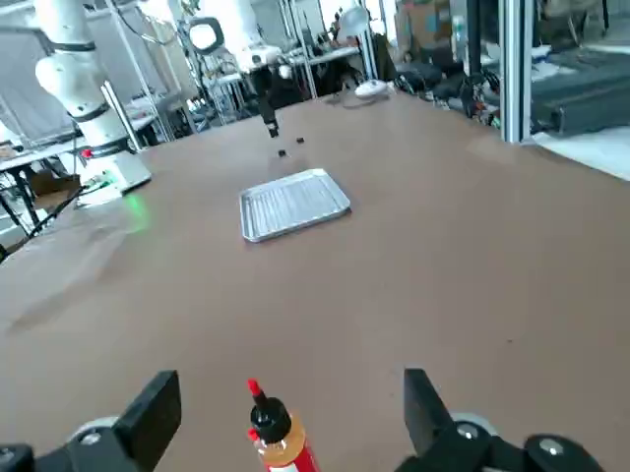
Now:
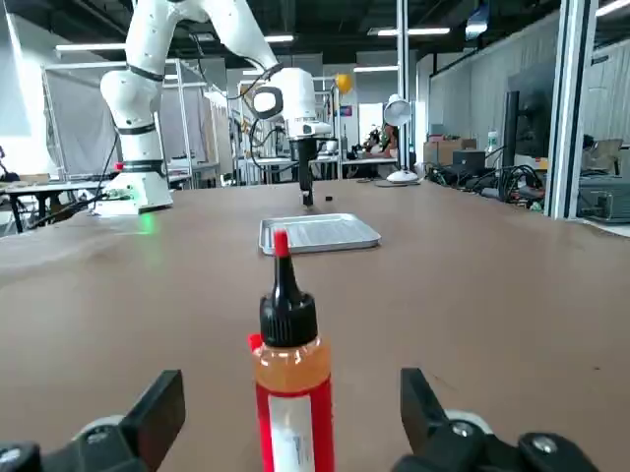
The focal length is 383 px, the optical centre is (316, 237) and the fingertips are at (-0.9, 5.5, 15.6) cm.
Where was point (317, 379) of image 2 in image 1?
[298, 450]
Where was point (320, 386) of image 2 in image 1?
[301, 454]
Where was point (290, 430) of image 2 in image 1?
out of view
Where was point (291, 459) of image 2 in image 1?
out of view
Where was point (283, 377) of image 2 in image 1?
[276, 458]
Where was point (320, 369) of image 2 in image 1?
[299, 446]
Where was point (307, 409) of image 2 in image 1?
[293, 468]
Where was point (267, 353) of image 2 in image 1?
[262, 446]
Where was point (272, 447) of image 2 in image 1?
out of view
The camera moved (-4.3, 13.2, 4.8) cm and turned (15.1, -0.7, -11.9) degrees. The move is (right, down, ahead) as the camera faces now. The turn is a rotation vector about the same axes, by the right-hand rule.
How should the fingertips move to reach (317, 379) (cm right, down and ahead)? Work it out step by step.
Match in image 1: (298, 450)
Lens distortion: small
With the camera's turn undone = (298, 450) rotated by (-15.1, 0.7, 11.9) degrees = (235, 597)
Parallax in y = 597 - 379 = 218 px
Pixels from centre = 597 - 237 = 360 px
Depth = (focal length × move down - pixels from centre × move ahead) / parallax = (383 × 13.2 - 360 × 4.8) / 218 = (5055.6 - 1728) / 218 = 3327.6 / 218 = 15.3 cm
Right of the camera = (x - centre x) × depth / focal length = (317 - 316) × 15.3 / 383 = 0.0 cm
Down from the camera = (y - centre y) × depth / focal length = (379 - 237) × 15.3 / 383 = 5.7 cm
Offset = (right, down, depth) - fingertips = (0.0, 5.7, 15.3) - (-0.9, 5.5, 15.6) = (0.9, 0.2, -0.3) cm
Between the fingers? yes
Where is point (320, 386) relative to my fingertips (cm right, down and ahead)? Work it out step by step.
Match in image 1: (301, 454)
Lens distortion: small
With the camera's turn undone = (301, 454) rotated by (-15.1, 0.7, 11.9) degrees = (237, 604)
Parallax in y = 604 - 386 = 218 px
Pixels from centre = 604 - 237 = 367 px
Depth = (focal length × move down - pixels from centre × move ahead) / parallax = (383 × 13.2 - 367 × 4.8) / 218 = (5055.6 - 1761.6) / 218 = 3294 / 218 = 15.1 cm
Right of the camera = (x - centre x) × depth / focal length = (320 - 316) × 15.1 / 383 = 0.2 cm
Down from the camera = (y - centre y) × depth / focal length = (386 - 237) × 15.1 / 383 = 5.9 cm
Offset = (right, down, depth) - fingertips = (0.2, 5.9, 15.1) - (-0.9, 5.5, 15.6) = (1.1, 0.4, -0.5) cm
Between the fingers? yes
